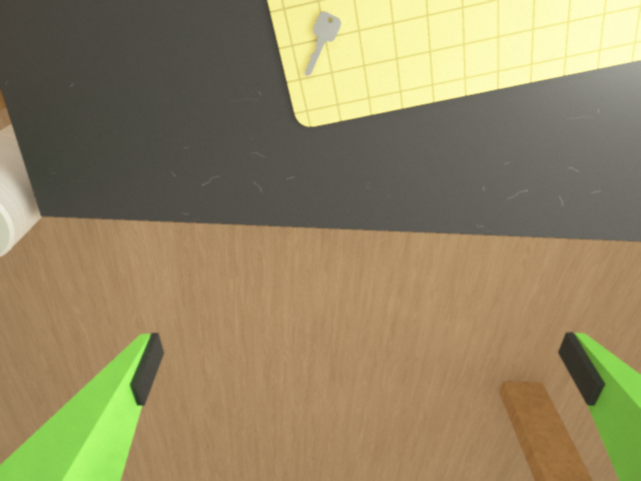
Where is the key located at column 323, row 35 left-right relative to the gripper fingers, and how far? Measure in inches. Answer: left by 0.4 inches
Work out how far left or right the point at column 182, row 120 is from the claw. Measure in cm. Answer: left by 13.0 centimetres
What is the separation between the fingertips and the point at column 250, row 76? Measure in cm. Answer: 30.5 centimetres
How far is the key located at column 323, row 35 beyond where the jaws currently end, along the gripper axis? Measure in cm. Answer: 29.2 centimetres
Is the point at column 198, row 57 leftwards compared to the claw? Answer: yes
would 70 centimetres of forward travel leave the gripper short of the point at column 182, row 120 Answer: no
